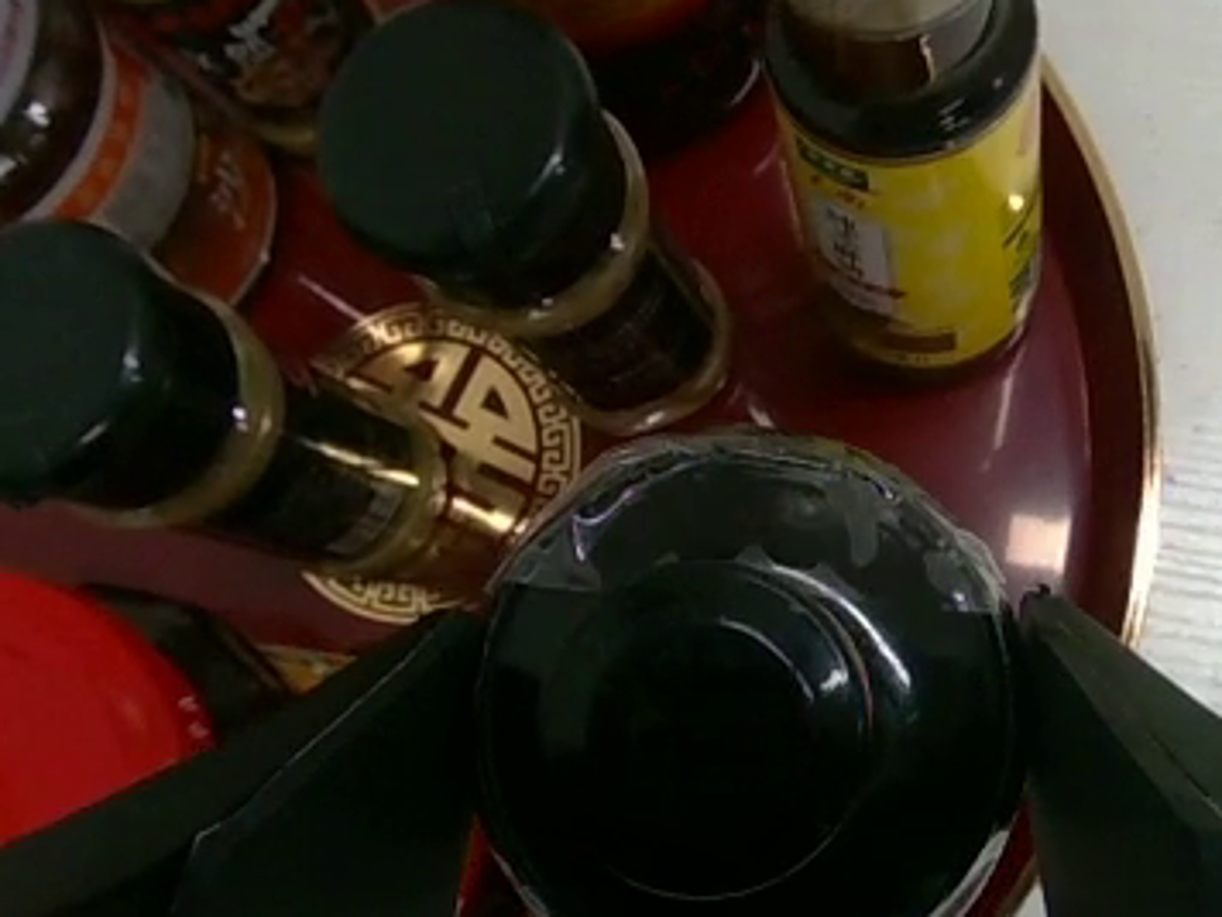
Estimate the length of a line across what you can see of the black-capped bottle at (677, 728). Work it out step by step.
Real span: about 5.2 cm
Edges: (475, 728), (1017, 728)
Span in pixels = 1017 - 475 = 542 px
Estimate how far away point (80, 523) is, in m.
0.296
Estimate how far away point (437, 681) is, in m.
0.128
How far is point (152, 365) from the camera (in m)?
0.187
